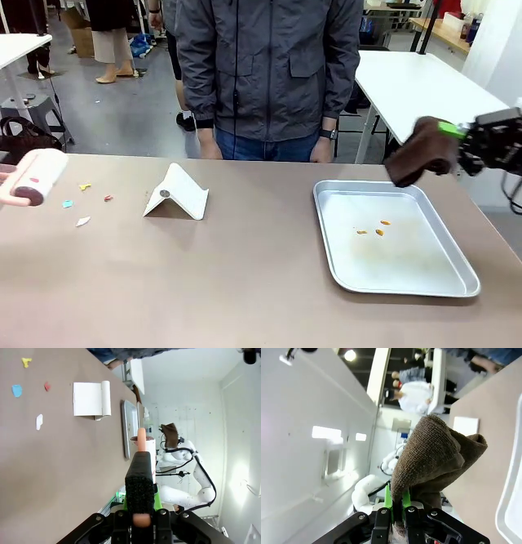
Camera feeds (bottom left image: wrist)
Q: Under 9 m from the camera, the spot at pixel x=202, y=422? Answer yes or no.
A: yes
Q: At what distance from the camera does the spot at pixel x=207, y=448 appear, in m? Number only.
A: 3.72
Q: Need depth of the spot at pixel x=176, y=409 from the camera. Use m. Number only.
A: 3.95
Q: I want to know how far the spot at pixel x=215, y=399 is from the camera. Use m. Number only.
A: 3.47
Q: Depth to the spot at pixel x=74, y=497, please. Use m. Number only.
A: 0.38
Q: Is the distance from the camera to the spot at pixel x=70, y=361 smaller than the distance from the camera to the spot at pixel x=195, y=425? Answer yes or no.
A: yes
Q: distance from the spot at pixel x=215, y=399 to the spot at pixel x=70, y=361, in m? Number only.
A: 4.14
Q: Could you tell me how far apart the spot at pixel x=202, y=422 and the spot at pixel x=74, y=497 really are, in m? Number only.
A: 4.04
